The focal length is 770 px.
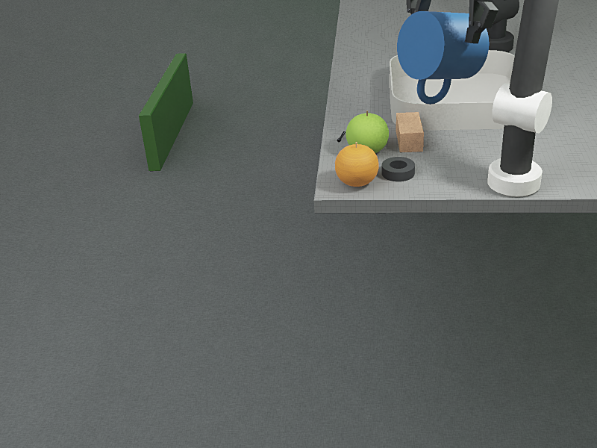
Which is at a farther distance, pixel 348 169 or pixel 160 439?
pixel 160 439

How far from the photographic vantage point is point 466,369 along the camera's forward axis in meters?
2.234

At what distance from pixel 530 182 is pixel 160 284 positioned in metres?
1.632

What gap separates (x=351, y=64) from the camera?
1894 mm

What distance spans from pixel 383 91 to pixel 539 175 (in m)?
0.523

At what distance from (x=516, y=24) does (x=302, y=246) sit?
1121 millimetres

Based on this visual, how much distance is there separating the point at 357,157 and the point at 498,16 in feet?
2.390

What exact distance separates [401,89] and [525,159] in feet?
1.632

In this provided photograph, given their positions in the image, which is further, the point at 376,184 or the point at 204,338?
the point at 204,338

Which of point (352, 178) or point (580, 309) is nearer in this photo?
point (352, 178)

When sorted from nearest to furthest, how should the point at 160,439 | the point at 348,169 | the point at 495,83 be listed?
the point at 348,169 → the point at 495,83 → the point at 160,439

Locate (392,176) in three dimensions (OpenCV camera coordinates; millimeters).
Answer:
(170, -86, 1397)

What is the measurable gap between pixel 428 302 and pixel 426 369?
31.2cm

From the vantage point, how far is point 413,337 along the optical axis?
7.751 ft

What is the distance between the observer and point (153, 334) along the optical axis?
243.9 cm

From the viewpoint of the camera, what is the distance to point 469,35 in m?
0.947

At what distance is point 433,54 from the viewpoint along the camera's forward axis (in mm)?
953

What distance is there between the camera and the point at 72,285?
2685mm

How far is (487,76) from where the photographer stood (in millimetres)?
1776

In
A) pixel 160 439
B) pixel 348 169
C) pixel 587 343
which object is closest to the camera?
pixel 348 169

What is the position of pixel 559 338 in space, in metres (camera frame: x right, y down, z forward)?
(0.788, 0.346, 2.321)

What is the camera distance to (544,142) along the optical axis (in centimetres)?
149.6

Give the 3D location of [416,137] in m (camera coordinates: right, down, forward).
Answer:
(0.226, -0.165, 1.474)
